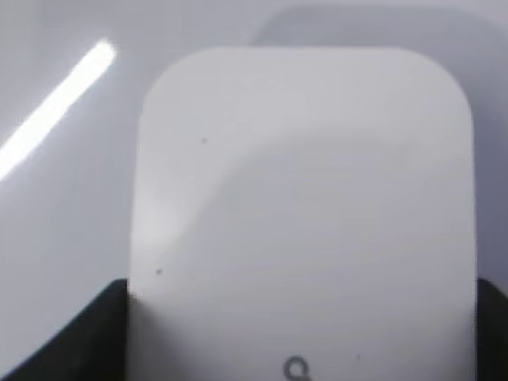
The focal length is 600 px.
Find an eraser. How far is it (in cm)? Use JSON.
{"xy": [302, 239], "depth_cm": 10.6}
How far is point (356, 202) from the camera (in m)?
0.106
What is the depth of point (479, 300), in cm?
10.6
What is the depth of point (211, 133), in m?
0.108
